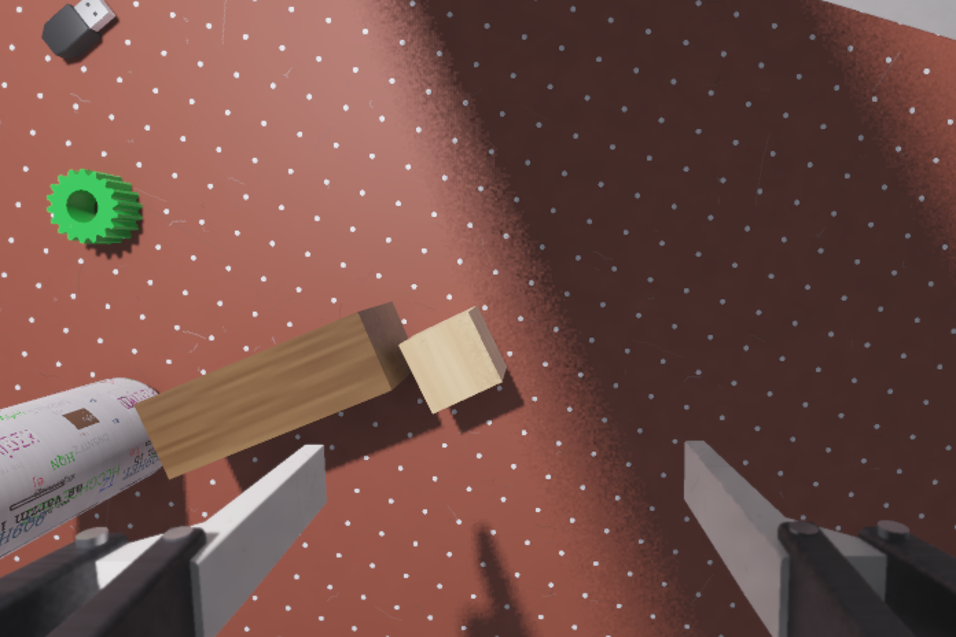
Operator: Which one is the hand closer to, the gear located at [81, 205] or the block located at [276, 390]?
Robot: The block
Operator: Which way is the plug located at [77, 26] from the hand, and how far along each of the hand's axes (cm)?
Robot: Left by 20.2 centimetres, then up by 16.3 centimetres, then forward by 12.4 centimetres
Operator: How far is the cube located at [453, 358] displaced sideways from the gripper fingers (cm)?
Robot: Left by 2.6 centimetres
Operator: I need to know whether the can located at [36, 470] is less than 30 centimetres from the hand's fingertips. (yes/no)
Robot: Yes
